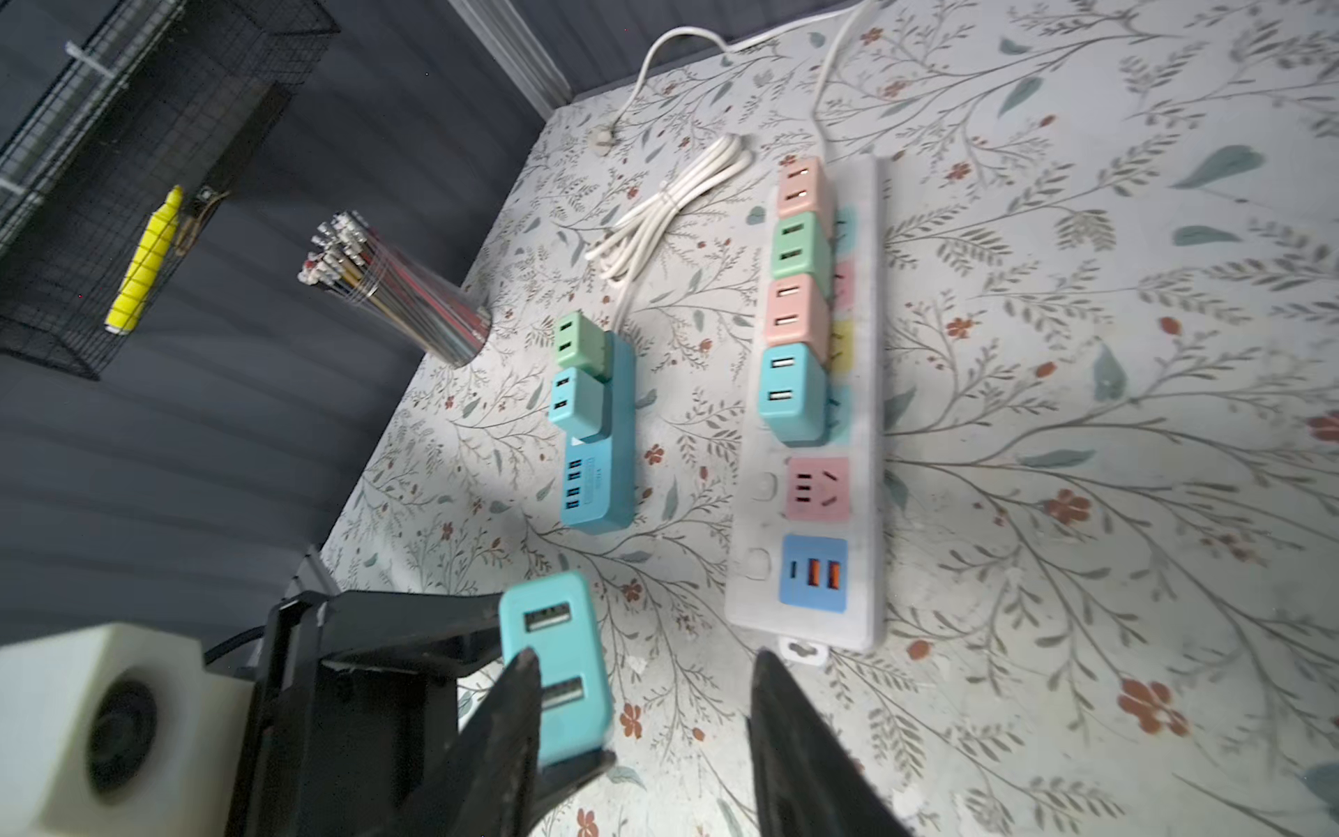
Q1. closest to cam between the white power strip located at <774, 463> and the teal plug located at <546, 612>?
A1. The teal plug.

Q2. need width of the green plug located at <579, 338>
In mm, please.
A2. Approx. 42 millimetres.

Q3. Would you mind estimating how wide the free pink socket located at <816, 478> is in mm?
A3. Approx. 33 millimetres.

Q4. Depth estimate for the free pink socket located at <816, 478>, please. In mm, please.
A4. Approx. 264 millimetres.

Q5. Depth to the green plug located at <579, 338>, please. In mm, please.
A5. Approx. 362 millimetres.

